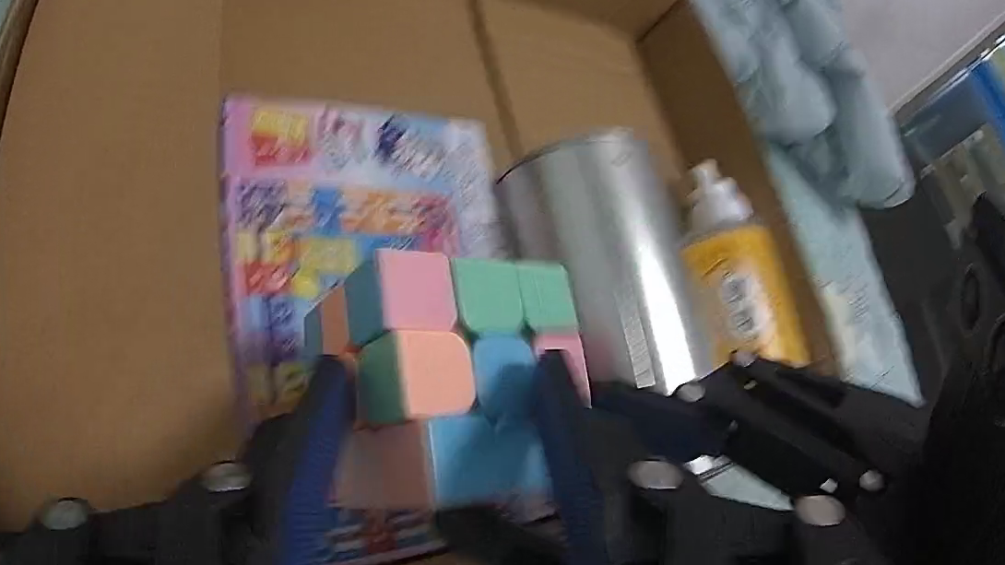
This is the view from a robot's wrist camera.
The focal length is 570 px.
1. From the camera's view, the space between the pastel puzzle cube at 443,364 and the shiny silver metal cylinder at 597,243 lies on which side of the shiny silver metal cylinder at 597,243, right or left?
Left
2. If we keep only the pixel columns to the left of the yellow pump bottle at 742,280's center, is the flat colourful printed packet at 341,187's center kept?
Yes
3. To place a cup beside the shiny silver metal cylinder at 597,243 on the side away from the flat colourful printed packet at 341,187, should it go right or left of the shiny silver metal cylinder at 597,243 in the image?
Right
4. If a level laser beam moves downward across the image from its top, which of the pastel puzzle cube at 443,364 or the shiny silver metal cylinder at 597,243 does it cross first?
The shiny silver metal cylinder
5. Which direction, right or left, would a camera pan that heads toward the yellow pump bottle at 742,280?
Right
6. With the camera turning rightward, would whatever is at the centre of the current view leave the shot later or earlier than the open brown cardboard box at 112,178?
Later
